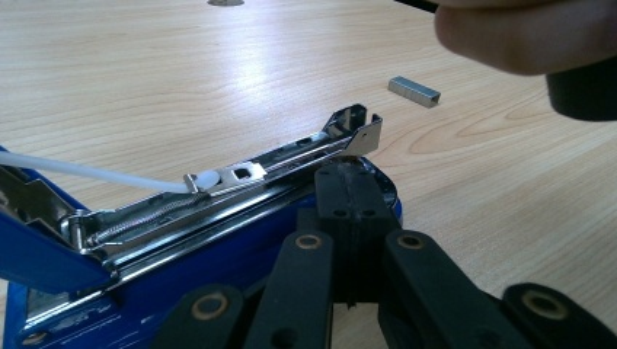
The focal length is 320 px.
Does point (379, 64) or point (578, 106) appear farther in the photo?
point (379, 64)

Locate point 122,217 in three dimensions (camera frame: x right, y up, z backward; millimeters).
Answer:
(-46, -11, -78)

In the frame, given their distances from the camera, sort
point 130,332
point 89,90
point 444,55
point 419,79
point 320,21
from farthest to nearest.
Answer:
point 320,21, point 444,55, point 419,79, point 89,90, point 130,332

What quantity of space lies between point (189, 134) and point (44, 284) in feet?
0.379

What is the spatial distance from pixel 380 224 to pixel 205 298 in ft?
0.135

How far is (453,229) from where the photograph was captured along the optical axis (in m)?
0.133

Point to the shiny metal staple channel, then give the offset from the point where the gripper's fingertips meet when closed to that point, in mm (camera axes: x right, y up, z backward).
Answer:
(291, 156), offset (-15, 13, 14)

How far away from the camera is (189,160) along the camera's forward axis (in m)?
0.161

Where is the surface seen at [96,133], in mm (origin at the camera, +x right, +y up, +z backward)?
(-119, 23, -176)

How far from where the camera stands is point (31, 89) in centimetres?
21.2

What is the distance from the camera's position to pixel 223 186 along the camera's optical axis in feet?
0.286

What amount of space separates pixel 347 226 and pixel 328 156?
0.034 metres

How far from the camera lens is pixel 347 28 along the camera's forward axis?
35.6 cm

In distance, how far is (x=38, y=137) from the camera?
0.170 metres

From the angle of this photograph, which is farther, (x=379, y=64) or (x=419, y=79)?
(x=379, y=64)

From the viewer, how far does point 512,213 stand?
0.142 m

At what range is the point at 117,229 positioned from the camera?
0.255 ft

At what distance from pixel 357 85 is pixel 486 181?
121 mm

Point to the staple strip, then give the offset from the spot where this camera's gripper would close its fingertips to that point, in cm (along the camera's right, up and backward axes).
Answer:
(414, 90), offset (6.4, 6.6, -10.6)
